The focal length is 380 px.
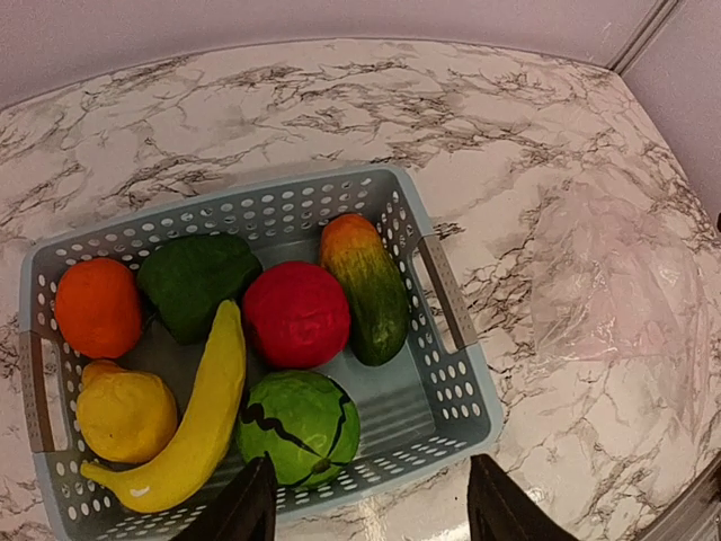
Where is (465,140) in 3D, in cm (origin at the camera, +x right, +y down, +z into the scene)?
(11.5, -16.1, 41.7)

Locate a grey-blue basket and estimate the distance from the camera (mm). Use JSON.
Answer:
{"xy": [282, 194], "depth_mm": 261}

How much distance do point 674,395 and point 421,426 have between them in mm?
339

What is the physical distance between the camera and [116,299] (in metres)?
0.22

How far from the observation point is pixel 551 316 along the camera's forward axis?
35.1 cm

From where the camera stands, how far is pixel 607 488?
29.2cm

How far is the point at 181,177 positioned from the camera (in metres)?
0.33

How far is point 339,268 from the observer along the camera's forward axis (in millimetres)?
275

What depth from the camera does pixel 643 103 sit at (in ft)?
1.96

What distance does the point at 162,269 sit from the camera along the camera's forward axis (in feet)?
0.75

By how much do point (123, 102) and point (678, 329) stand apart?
757 millimetres

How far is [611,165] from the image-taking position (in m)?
0.47

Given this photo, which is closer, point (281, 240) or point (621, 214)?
point (281, 240)

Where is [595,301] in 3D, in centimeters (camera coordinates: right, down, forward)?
(25.2, 2.6, 36.9)

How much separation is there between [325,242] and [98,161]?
274 millimetres

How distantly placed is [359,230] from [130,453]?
0.751 ft

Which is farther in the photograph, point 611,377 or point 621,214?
point 621,214

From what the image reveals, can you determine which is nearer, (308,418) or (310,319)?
(308,418)
